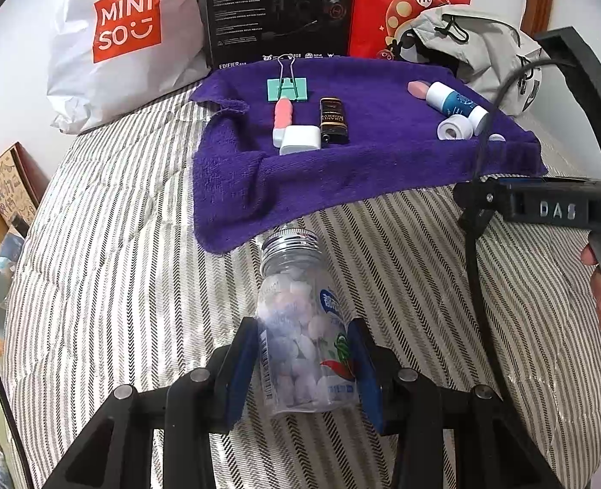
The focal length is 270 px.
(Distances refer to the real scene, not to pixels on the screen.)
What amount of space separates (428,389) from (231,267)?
116 mm

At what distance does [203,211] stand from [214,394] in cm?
9.1

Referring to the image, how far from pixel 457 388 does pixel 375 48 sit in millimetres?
442

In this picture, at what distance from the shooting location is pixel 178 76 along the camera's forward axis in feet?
0.89

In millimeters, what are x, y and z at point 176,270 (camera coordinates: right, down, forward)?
(-73, 14, 143)

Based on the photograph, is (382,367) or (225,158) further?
(225,158)

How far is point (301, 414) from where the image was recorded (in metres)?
0.10

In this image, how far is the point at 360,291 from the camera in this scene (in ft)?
0.45

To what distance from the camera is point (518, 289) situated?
0.13 meters

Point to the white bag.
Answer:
(126, 35)

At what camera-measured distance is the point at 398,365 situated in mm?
78

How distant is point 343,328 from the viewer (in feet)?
0.34

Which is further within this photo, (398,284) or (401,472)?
(398,284)

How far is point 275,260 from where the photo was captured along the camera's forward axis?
0.407ft

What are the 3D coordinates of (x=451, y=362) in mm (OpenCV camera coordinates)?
(79, 60, 111)

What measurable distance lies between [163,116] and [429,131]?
0.979ft

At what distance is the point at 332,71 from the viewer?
0.28m

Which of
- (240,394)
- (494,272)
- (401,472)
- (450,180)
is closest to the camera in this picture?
(401,472)

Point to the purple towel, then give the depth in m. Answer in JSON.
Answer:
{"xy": [372, 164], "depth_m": 0.156}

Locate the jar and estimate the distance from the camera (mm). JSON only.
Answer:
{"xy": [302, 324], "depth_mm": 98}

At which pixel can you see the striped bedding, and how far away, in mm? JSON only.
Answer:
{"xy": [113, 281], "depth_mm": 137}

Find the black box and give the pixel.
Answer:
(281, 4)
